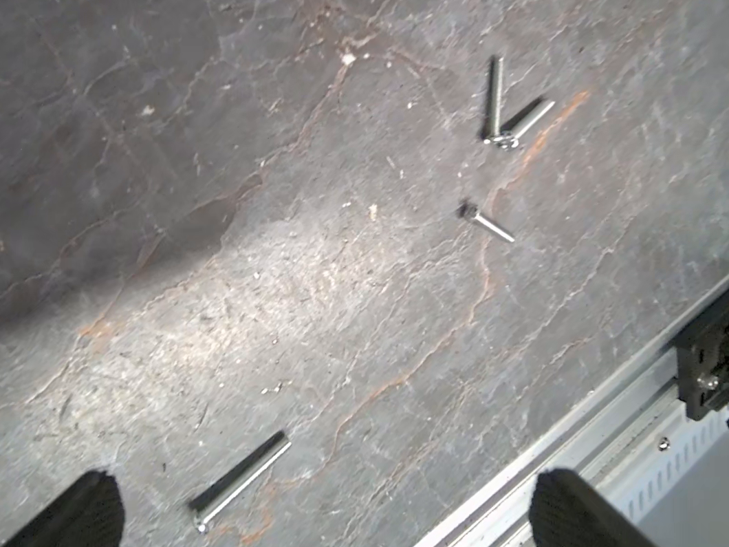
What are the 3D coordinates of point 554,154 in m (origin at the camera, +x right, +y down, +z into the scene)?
(0.090, -0.054, 0.228)

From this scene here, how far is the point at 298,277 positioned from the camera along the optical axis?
0.17 meters

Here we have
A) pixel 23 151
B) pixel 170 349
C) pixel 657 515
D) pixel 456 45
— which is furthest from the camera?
pixel 657 515

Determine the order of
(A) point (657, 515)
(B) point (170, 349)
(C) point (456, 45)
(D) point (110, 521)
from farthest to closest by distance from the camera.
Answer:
(A) point (657, 515) → (C) point (456, 45) → (B) point (170, 349) → (D) point (110, 521)

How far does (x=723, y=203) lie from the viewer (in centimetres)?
32.7

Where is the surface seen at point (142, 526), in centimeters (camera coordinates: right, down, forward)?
(-7.8, 8.2, 15.9)

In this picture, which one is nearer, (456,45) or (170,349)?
(170,349)

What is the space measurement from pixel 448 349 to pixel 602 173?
4.77 inches

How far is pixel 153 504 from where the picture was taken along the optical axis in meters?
0.16

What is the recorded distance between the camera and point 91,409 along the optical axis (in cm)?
14.1

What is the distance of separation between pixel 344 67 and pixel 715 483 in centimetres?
44.4

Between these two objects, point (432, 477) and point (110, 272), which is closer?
point (110, 272)

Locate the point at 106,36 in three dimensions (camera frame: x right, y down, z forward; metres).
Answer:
(-0.073, -0.063, 0.119)

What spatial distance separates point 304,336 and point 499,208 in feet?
0.35

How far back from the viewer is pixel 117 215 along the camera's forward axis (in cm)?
13.1

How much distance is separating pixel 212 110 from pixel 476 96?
112 mm

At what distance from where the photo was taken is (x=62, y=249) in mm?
126

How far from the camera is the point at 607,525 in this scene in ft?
0.27

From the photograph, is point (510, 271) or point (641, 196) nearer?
point (510, 271)

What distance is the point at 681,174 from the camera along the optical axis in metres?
0.29

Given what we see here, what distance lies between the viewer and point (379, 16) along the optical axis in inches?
6.39

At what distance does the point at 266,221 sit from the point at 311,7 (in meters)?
0.07
